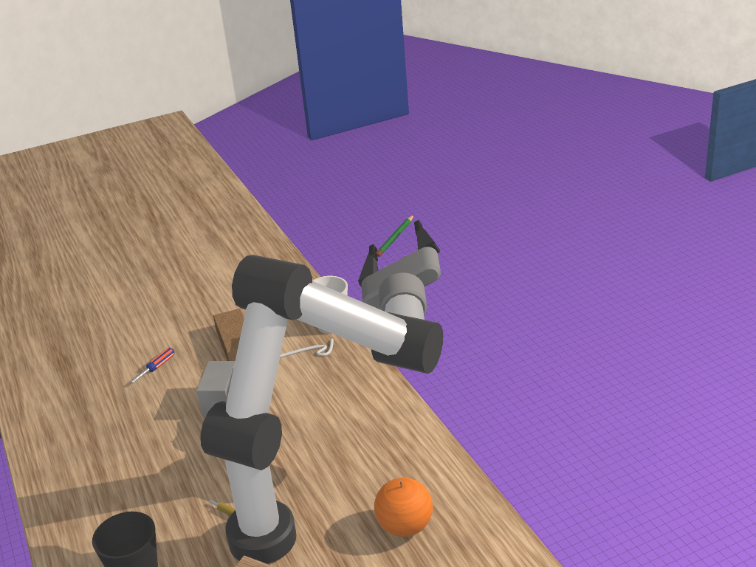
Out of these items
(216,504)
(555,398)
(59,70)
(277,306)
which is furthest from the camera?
(59,70)

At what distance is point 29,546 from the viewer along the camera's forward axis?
1.35 metres

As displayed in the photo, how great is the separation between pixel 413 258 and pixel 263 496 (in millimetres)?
391

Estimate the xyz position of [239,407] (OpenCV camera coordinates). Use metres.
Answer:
(-0.162, 0.145, 1.202)

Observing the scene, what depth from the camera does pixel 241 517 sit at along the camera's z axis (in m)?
1.27

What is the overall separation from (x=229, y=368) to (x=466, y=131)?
9.462 feet

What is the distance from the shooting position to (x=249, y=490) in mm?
1241

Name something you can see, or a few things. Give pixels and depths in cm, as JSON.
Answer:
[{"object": "block", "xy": [214, 384], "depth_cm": 152.7}, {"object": "plug", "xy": [224, 507], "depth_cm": 136.6}]

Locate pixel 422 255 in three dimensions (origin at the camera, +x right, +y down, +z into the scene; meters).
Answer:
(0.062, -0.038, 1.423)

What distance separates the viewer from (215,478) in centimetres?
142.9

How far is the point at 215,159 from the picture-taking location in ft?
7.53

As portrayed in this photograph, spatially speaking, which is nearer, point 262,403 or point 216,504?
point 262,403

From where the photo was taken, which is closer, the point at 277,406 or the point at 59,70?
the point at 277,406

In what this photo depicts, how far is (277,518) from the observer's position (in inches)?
50.94

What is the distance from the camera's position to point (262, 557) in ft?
4.19

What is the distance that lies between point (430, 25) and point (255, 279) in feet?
13.79

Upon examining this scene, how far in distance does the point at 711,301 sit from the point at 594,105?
1507 mm

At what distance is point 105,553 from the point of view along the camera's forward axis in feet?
4.15
